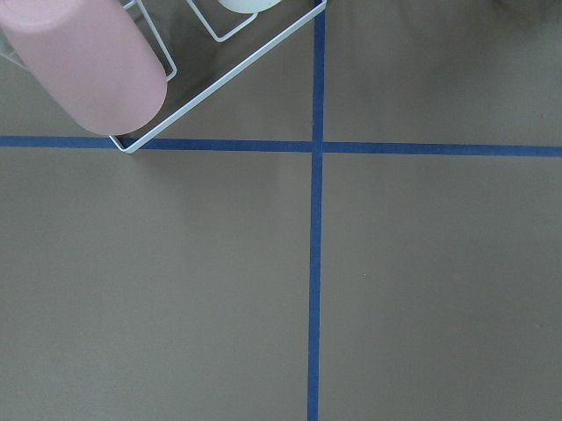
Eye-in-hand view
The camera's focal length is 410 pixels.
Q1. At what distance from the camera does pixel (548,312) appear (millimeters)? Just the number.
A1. 372

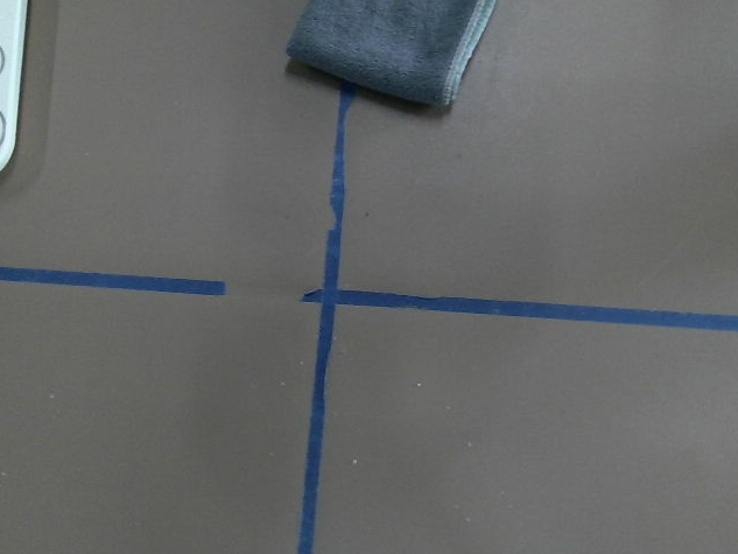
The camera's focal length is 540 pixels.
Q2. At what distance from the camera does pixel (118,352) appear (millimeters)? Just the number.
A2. 374

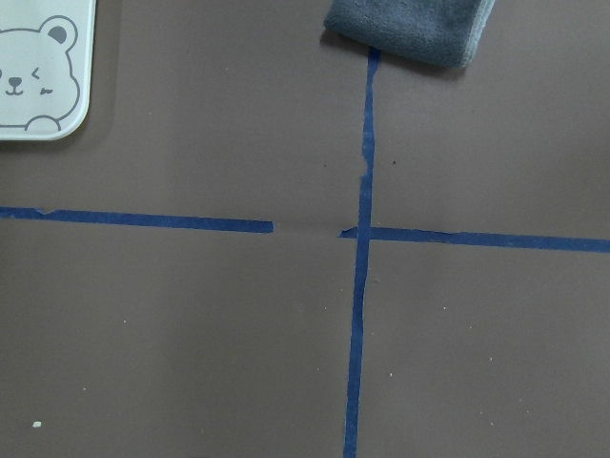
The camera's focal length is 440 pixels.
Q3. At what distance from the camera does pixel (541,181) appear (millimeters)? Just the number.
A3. 342

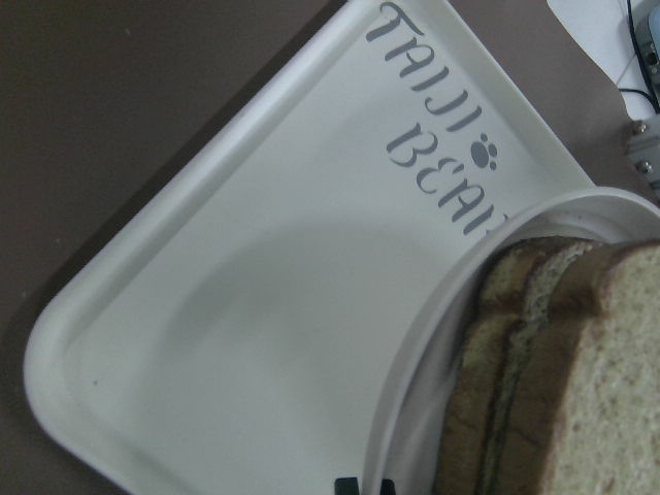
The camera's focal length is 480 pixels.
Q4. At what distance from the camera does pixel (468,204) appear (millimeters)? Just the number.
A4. 265

